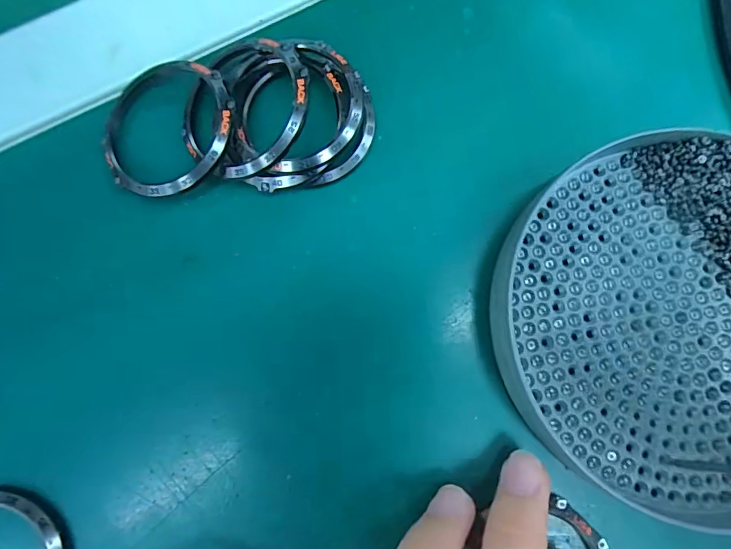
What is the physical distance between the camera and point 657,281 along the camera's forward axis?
0.458ft

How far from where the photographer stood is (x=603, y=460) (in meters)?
0.130

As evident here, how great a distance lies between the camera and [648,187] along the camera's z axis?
0.143 meters

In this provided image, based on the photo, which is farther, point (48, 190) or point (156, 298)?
point (156, 298)

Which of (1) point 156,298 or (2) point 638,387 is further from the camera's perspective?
(1) point 156,298

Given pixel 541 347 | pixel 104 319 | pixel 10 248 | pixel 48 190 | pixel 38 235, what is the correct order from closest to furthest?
pixel 541 347 → pixel 10 248 → pixel 38 235 → pixel 48 190 → pixel 104 319

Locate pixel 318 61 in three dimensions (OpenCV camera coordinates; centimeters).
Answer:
(-1.6, -7.1, 14.8)

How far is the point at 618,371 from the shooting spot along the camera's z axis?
134mm

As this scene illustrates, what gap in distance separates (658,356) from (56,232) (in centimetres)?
29.6

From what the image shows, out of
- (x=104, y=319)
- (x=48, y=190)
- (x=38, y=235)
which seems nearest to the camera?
(x=38, y=235)

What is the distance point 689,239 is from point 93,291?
30.8 cm

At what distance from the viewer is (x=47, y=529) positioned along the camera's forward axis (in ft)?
0.426

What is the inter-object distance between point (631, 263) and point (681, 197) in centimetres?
2.7

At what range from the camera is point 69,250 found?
0.259m

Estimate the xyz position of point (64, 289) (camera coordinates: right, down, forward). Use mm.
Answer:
(-168, 9, 246)

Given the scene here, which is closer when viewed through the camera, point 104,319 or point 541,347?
point 541,347

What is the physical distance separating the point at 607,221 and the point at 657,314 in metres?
0.033

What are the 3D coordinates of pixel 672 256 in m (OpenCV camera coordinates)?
(0.098, -0.006, 0.141)

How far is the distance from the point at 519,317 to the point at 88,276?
0.261m

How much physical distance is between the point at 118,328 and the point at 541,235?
0.951 feet

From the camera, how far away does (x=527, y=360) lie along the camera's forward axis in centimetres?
13.5

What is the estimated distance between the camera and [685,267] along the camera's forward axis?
140 mm

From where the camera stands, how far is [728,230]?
13.8cm
